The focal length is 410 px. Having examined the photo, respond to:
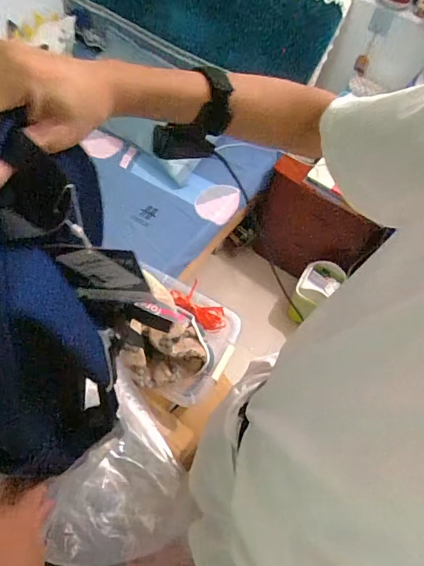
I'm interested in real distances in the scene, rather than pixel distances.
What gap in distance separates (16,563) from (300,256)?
5.934 feet

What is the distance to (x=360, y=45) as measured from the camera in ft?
4.794

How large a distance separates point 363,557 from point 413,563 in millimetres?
42

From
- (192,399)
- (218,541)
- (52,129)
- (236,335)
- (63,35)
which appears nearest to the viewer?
(52,129)

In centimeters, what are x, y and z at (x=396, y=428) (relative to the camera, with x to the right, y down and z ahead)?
(11.0, 8.7, 24.0)

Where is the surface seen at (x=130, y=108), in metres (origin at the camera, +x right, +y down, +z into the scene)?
(-0.073, -0.154, 0.371)

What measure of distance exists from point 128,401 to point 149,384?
8.2 centimetres

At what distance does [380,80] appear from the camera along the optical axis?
1588 mm

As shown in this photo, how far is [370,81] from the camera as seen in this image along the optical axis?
5.174ft

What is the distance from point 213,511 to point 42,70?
495 millimetres

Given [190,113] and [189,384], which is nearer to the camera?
[190,113]

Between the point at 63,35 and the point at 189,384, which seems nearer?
the point at 189,384

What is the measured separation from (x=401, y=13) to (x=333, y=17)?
250 millimetres

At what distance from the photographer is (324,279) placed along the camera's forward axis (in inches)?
65.53

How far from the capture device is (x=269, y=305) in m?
1.985

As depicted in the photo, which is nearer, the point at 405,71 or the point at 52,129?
the point at 52,129

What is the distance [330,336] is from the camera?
14.73 inches

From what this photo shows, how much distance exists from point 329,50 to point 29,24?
4.049 feet

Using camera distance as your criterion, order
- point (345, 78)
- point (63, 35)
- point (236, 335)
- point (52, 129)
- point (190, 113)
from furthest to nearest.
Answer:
point (63, 35)
point (345, 78)
point (236, 335)
point (190, 113)
point (52, 129)

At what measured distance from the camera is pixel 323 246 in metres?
1.987

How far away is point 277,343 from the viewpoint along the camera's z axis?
180.0 centimetres

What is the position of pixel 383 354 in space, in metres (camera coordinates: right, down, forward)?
(0.121, 0.052, 0.288)

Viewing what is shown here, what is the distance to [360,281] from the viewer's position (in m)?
0.388
